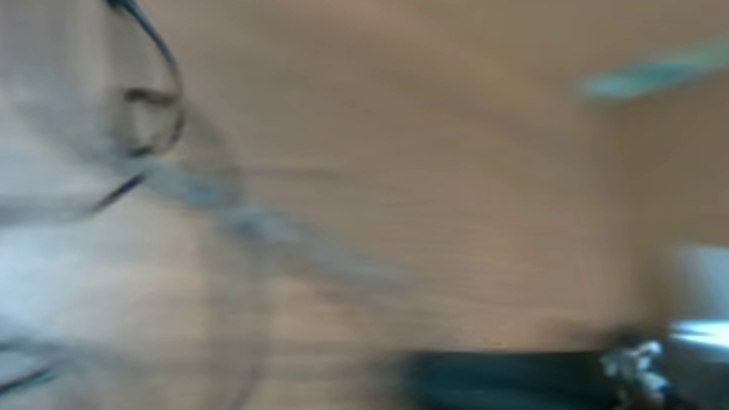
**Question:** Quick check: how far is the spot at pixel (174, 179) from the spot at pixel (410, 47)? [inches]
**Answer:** Going straight from the spot at pixel (174, 179) to the spot at pixel (410, 47) covers 16 inches.

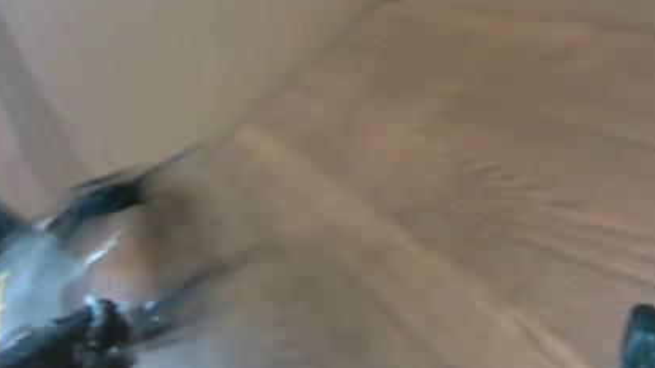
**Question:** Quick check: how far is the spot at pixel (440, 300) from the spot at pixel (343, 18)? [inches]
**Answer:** Going straight from the spot at pixel (440, 300) to the spot at pixel (343, 18) covers 27 inches.

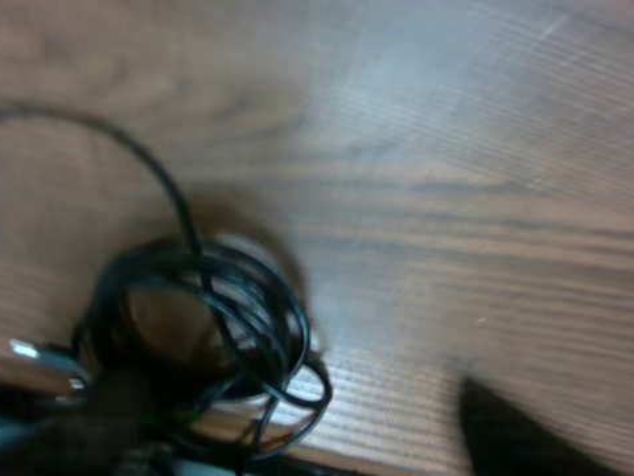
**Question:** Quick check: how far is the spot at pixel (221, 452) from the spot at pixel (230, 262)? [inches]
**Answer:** Going straight from the spot at pixel (221, 452) to the spot at pixel (230, 262) covers 5 inches.

